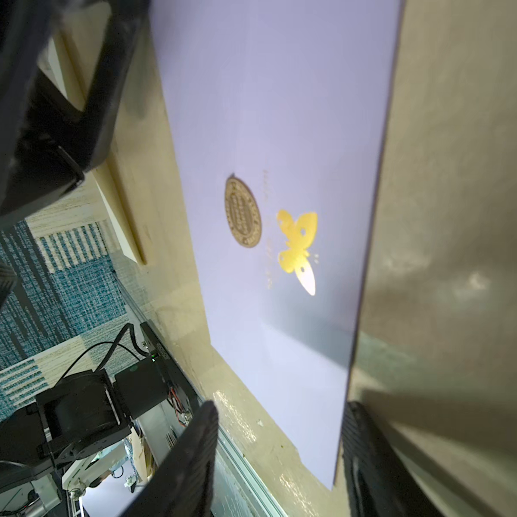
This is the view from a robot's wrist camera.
Question: Based on the image, should the gripper go left or right to retreat from the round gold seal?
Answer: right

Question: Is the gold butterfly more than 3.2 centimetres distant from the gripper fingertips along a straight line?
Answer: Yes

Question: Does moving the gripper forward 2 centimetres result in the fingertips passing the round gold seal?
Answer: No

Question: As seen in this image, should the gripper go up or down to move toward the round gold seal?
Answer: up

